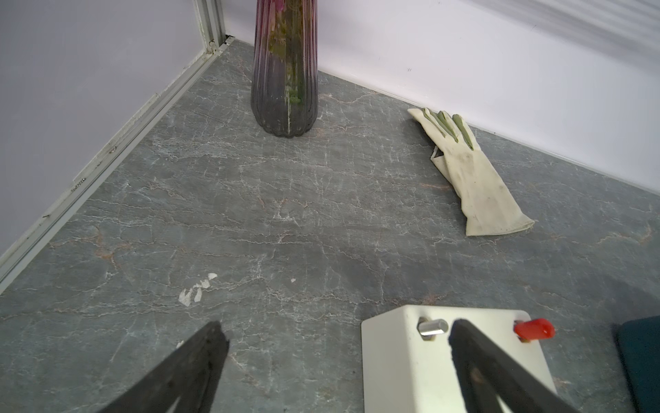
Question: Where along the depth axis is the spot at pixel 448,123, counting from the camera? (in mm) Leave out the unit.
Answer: 448

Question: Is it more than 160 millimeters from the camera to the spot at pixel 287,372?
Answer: yes

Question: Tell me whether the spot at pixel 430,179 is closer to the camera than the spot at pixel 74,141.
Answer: no

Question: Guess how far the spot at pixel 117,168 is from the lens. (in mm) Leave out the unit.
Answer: 287

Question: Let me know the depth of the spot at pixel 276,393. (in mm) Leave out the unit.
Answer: 215

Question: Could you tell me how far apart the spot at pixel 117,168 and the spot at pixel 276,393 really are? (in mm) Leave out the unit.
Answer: 306

